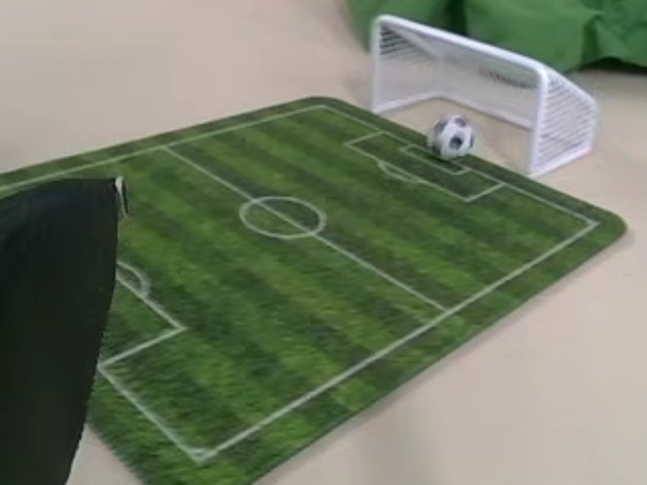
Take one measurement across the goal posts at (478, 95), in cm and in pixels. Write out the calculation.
Physical size ≈ 12.5 cm
Endpoints: (372, 51), (591, 142)
Size in pixels = √((591 − 372)² + (142 − 51)²) = 237 px
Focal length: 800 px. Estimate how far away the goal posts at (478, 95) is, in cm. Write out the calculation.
Distance from the camera = focal length × physical size / size in pixels = 800 × 12.5 / 237 = 42.2 cm
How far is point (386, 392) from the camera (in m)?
0.234
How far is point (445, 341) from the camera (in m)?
0.259
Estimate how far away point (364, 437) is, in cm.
21.7
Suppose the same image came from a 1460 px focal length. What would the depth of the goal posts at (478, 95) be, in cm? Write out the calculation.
Distance from the camera = focal length × physical size / size in pixels = 1460 × 12.5 / 237 = 77.0 cm
